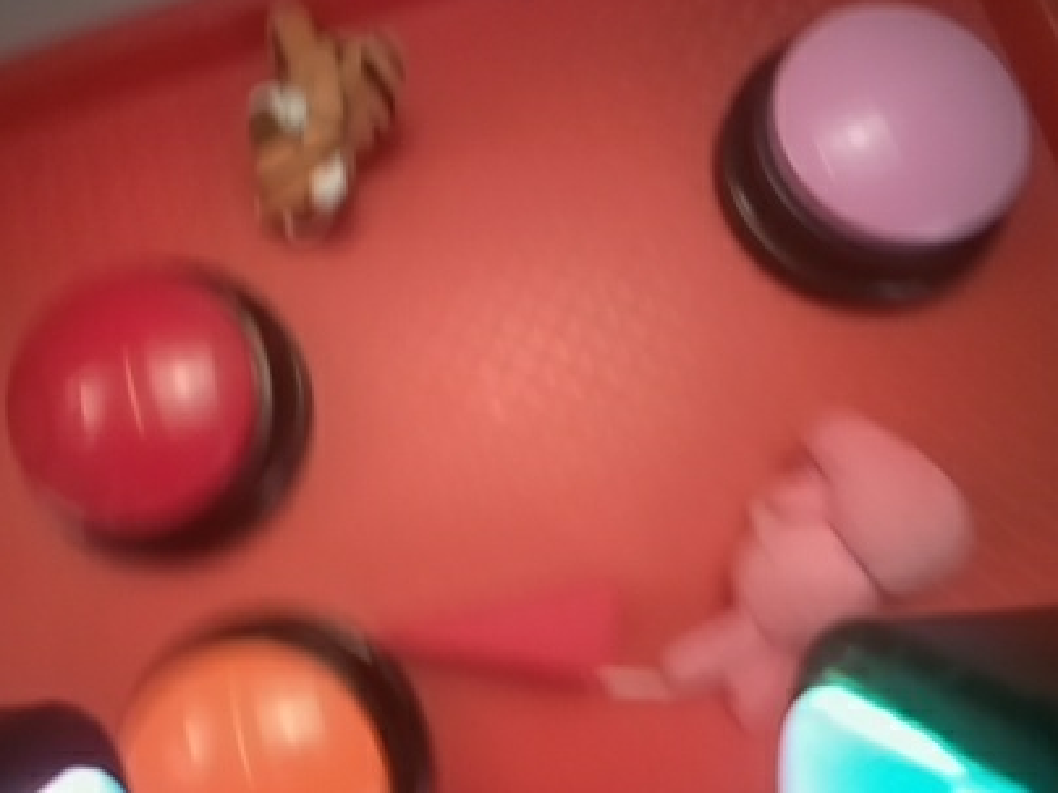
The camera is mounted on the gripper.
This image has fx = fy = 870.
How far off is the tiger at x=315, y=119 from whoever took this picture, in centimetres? 23.5
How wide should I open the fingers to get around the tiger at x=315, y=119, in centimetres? 3.8
